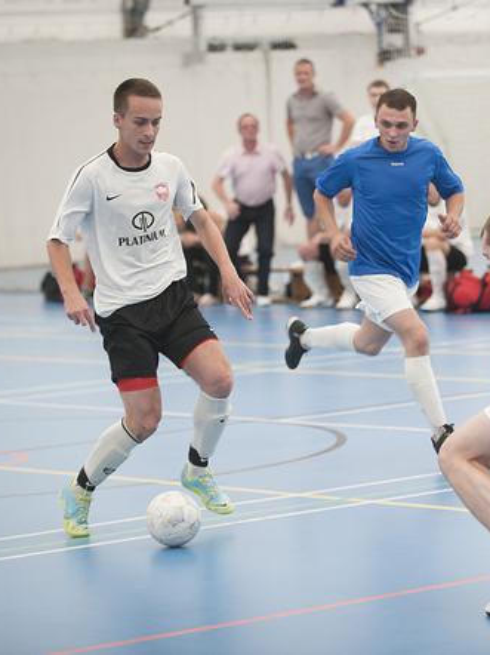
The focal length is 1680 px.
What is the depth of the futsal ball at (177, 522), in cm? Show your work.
Opposite edges: (173, 490), (173, 548)
Real size: about 25.6 cm
Apparent size = 548 - 490 = 58 px
Depth = focal length * real size / apparent size = 1680 * 25.6 / 58 = 741.5 cm
